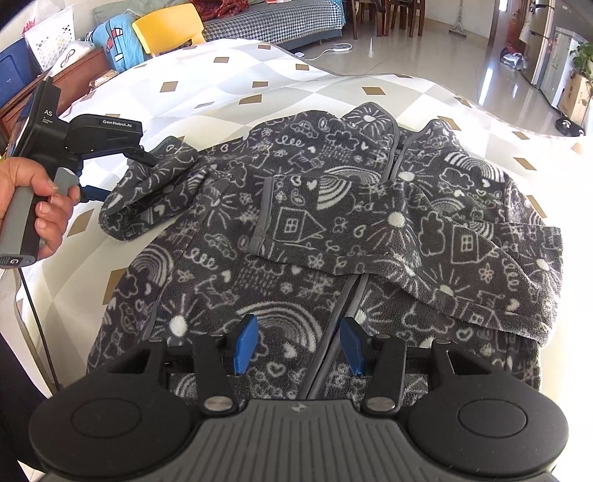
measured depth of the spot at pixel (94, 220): 306 mm
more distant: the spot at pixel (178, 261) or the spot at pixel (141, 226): The spot at pixel (141, 226)
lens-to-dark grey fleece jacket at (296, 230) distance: 257 mm
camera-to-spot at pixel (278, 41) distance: 1167 mm
